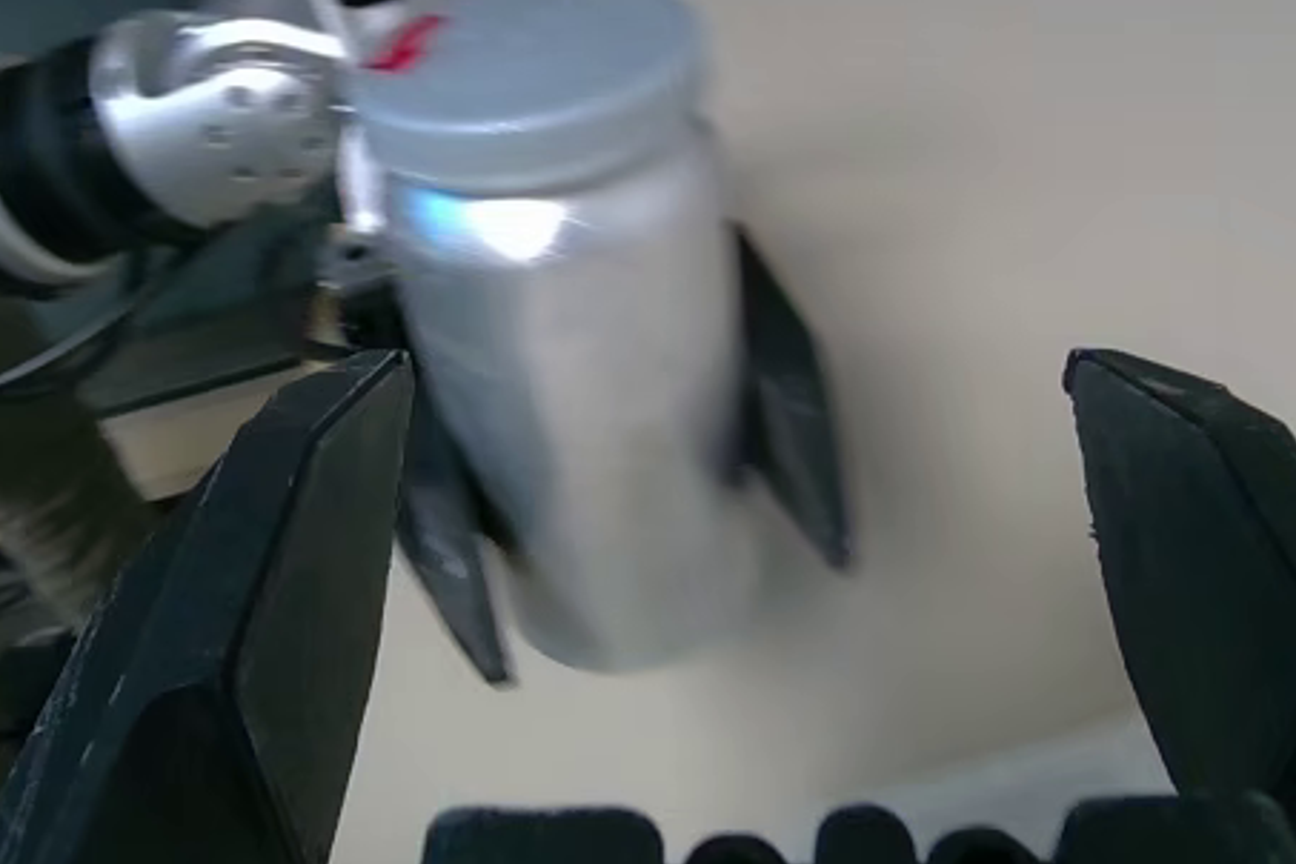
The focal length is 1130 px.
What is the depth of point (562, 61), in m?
0.161
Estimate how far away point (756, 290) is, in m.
0.213
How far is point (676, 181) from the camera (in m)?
0.165
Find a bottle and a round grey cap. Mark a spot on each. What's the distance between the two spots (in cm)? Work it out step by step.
Bottle: at (562, 247), depth: about 16.0 cm
Round grey cap: at (542, 81), depth: about 15.6 cm
Offset in the image plane: about 2.3 cm
Depth offset = 16.0 - 15.6 = 0.4 cm
Distance = sqrt(offset in the image plane^2 + depth offset^2) = sqrt(2.3^2 + 0.4^2) = 2.3 cm
